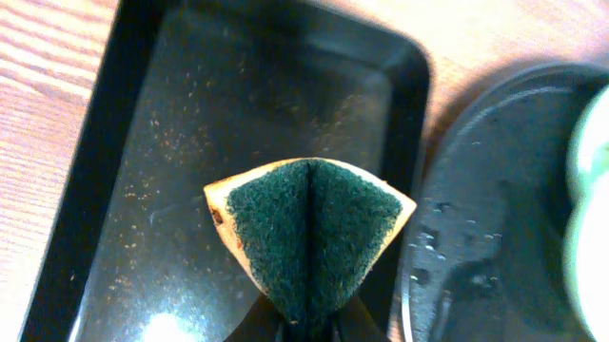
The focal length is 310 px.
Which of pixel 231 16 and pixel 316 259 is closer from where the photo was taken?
pixel 316 259

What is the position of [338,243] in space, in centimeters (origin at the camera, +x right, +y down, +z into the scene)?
(0.7, 1.7, 7.1)

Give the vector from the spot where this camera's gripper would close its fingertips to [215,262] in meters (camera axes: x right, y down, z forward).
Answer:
(-0.058, 0.025, 0.104)

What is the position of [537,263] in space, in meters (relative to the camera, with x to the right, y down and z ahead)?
(0.198, 0.080, 0.264)

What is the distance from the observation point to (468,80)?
26.3 centimetres

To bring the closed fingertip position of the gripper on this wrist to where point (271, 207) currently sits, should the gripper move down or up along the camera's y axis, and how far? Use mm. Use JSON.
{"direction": "up", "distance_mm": 25}

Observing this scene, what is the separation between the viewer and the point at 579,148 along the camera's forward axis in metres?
0.27

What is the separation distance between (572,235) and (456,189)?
0.11 meters

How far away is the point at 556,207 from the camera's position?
27.4 centimetres

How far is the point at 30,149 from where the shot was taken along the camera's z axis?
0.587 ft

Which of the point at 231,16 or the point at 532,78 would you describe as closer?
the point at 231,16

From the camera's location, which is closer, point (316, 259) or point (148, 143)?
point (316, 259)

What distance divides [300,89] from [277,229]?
0.17 meters

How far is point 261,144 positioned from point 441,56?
0.557ft

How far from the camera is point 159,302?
189mm

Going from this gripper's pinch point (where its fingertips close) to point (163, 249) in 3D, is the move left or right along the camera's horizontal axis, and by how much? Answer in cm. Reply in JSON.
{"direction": "left", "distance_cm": 8.9}

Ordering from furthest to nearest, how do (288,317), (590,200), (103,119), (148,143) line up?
(590,200) → (148,143) → (103,119) → (288,317)

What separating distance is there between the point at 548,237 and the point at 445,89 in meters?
0.16

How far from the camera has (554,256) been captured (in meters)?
0.27

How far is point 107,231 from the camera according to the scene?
7.25 inches

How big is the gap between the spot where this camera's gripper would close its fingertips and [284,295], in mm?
32

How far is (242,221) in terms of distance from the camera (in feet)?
0.23

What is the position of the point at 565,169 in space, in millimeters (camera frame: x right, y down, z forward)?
(236, -2, 279)

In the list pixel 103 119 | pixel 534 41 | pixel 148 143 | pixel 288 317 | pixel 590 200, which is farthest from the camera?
pixel 534 41

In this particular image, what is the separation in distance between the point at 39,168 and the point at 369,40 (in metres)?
0.22

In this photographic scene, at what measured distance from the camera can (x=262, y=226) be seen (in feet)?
0.23

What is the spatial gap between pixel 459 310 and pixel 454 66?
7.83 inches
